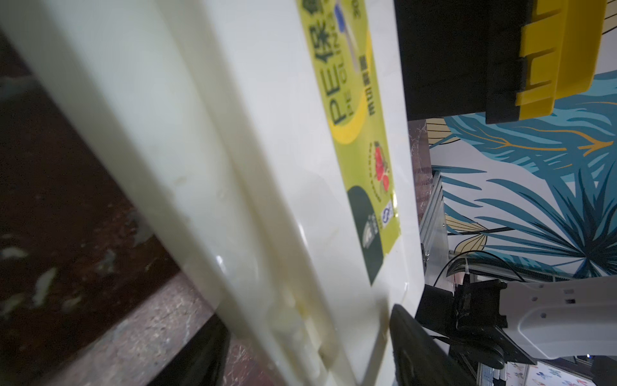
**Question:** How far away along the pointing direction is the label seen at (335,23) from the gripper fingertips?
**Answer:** 11 millimeters.

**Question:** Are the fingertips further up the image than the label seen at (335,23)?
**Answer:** No.

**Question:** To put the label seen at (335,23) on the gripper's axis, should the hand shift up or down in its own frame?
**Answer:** Up.

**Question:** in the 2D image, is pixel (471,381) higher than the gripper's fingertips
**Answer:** No.

